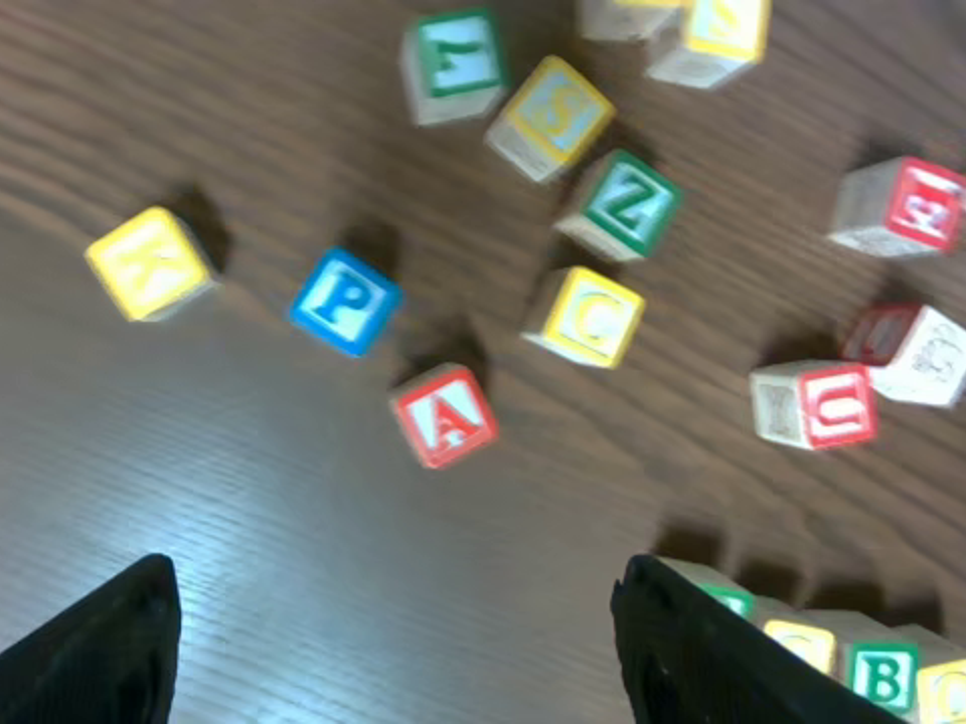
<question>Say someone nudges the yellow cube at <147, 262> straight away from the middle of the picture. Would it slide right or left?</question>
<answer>left</answer>
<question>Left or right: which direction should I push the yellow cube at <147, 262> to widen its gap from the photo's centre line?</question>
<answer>left</answer>
